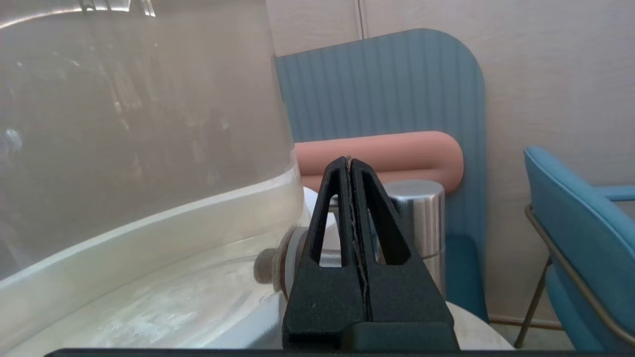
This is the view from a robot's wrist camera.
From the camera, how far is the spot at pixel (514, 144)? I need it in meters.
0.935 metres.
What distance is the spot at pixel (569, 31) from the camera at? I need it in meters.
0.798 metres.
I'd like the distance from the camera to the spot at pixel (532, 324). I need it in meters.
1.134 metres.
Quick one: the spot at pixel (450, 50) or the spot at pixel (526, 330), which is farther out from the camera?
The spot at pixel (526, 330).
What's the distance from my viewpoint to the spot at pixel (352, 138)? I need it in meters.
1.074 metres.
